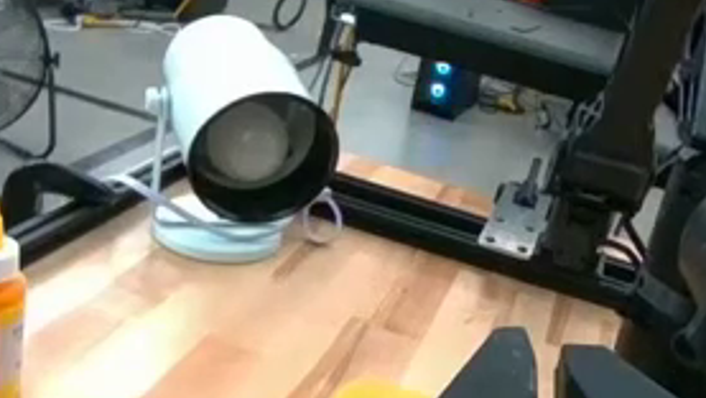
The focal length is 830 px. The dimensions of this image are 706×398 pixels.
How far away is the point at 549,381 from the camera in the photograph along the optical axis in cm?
8.6

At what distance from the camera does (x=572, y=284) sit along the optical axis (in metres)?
0.745

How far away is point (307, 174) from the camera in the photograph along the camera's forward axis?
2.234 feet

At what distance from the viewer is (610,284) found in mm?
750

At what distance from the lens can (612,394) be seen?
3.19 inches
